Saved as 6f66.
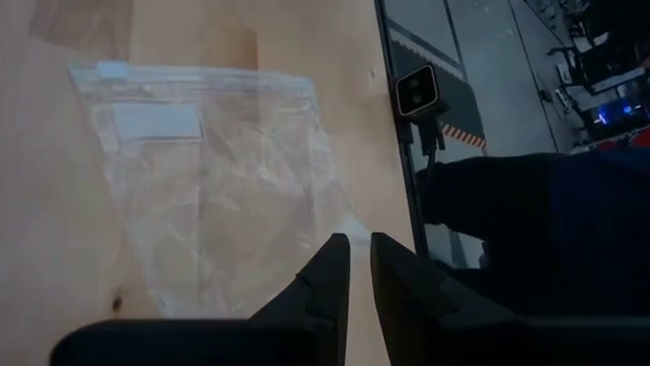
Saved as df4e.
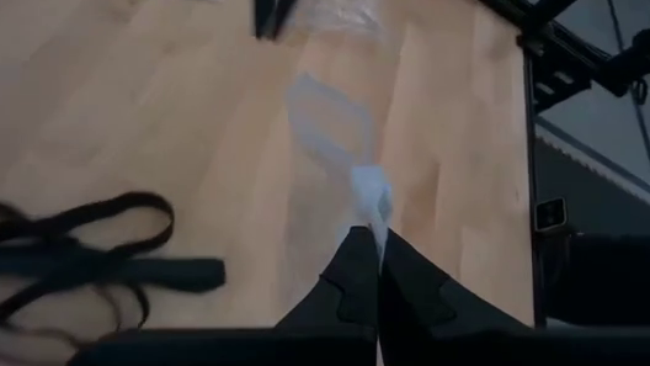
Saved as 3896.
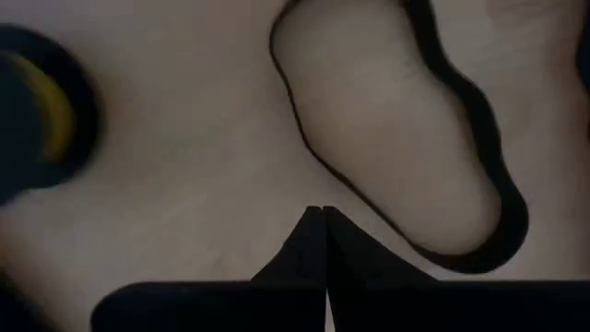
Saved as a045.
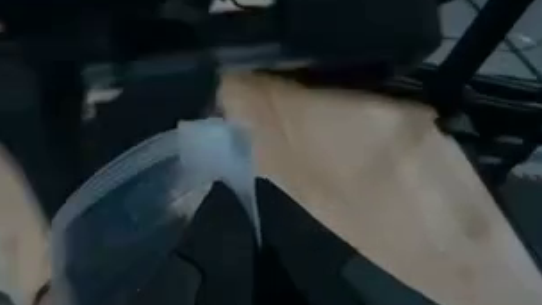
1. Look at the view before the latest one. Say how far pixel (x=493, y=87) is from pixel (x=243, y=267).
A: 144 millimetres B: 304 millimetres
A
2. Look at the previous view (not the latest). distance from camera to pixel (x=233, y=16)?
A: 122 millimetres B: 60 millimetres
A
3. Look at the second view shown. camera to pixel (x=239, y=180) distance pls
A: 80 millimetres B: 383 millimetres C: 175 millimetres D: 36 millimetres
B
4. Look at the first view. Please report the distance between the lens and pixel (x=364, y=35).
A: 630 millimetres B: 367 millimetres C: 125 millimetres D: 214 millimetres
B
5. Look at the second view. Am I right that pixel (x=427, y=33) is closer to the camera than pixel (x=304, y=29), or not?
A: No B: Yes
A
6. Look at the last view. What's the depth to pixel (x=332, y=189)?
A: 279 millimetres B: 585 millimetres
B
